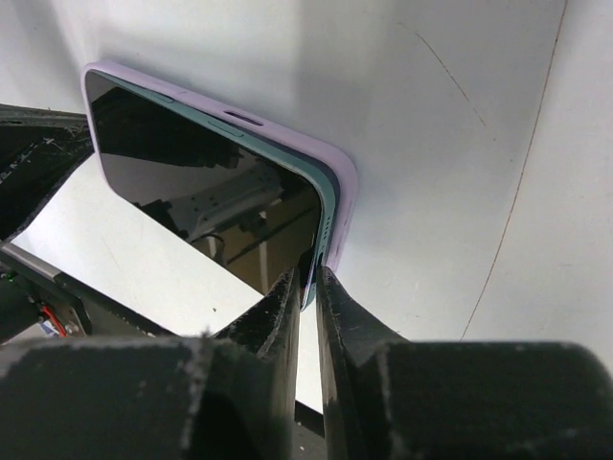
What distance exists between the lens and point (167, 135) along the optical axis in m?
0.171

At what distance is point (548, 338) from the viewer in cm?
14.0

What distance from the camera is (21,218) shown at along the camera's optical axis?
0.627 feet

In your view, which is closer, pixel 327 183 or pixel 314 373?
pixel 327 183

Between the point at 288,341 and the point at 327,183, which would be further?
the point at 327,183

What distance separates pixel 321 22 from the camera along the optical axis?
0.130 m

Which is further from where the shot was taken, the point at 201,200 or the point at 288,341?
the point at 201,200

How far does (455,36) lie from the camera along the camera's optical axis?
110mm

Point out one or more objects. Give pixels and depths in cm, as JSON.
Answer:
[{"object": "case", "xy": [340, 181], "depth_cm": 14.4}]

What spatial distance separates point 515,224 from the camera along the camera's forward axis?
0.414ft

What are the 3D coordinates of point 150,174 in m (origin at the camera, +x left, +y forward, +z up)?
(0.082, 0.195, 0.027)

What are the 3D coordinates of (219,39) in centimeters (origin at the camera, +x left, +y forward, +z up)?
(3.6, 15.5, 7.7)

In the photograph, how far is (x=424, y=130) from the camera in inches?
5.03

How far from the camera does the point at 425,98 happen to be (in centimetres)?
12.3

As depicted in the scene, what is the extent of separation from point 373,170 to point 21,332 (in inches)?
17.58

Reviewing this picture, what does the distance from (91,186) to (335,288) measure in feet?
0.743

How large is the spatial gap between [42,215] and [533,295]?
0.381 m
